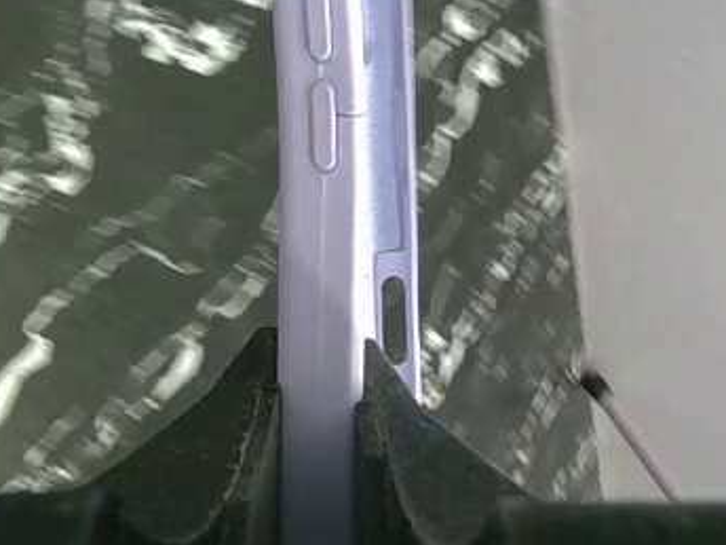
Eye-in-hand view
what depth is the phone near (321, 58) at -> about 112 mm
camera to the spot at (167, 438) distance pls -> about 95 mm
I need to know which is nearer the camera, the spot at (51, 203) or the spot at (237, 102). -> the spot at (51, 203)
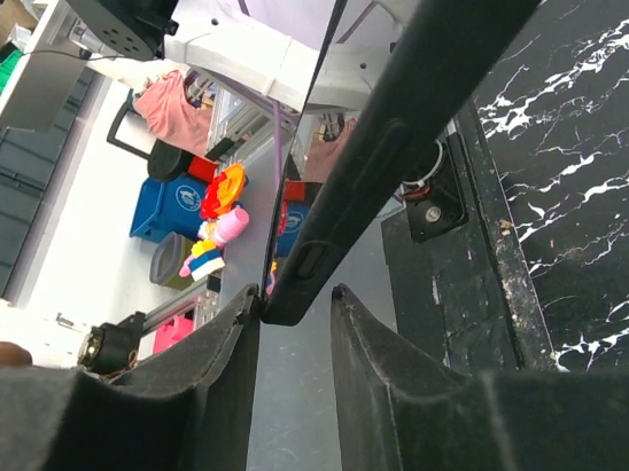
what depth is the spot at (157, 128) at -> about 1372 mm
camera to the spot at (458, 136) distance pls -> about 544 mm
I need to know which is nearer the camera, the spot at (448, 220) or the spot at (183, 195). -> the spot at (448, 220)
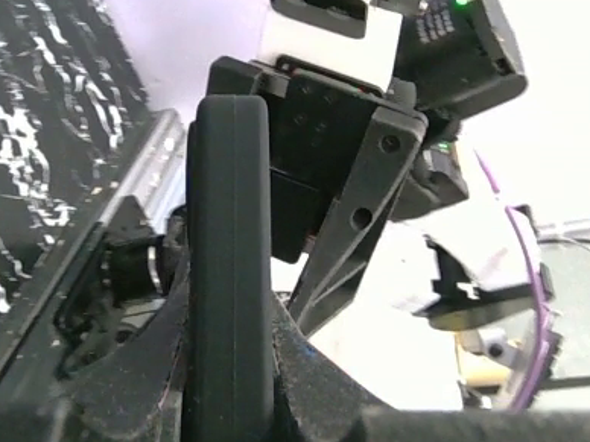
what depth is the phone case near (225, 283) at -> about 85 mm
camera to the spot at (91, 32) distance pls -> about 637 mm
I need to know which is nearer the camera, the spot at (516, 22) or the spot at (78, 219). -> the spot at (78, 219)
